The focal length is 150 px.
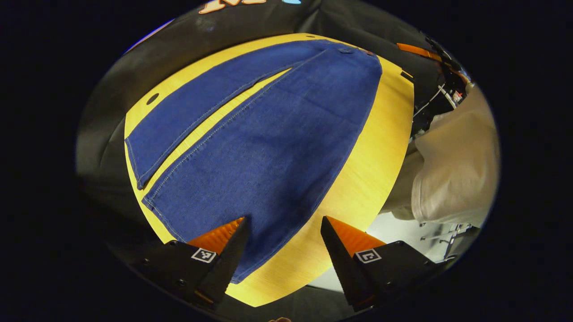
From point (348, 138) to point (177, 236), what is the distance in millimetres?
284

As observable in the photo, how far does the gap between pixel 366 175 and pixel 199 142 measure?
236 millimetres

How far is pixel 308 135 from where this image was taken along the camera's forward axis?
0.591 feet

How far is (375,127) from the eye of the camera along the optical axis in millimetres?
190

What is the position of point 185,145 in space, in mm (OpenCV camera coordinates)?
(-155, -33, 181)

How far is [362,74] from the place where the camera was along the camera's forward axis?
0.801ft

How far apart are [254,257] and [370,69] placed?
0.52 meters

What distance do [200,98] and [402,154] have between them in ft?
1.24

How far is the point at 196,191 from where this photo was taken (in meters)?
0.15

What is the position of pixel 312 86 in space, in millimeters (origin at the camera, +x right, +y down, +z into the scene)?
(47, -153, 214)

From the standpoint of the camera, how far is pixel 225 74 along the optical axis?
23.6 cm

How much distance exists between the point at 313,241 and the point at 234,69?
0.39 metres

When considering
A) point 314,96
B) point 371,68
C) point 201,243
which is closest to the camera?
point 201,243

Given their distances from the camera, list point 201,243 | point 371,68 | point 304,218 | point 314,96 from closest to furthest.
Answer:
point 201,243
point 304,218
point 314,96
point 371,68

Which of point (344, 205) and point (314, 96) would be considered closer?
point (344, 205)

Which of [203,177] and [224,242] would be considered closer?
[224,242]

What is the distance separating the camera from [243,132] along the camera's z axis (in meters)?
0.18

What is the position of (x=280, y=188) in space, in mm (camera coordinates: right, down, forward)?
(-6, 30, 157)

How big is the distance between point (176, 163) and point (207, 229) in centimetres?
11.6

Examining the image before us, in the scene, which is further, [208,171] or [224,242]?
[208,171]

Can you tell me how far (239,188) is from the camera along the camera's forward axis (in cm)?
15.6

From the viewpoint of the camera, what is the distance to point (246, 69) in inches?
9.54

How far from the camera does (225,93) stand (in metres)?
0.21
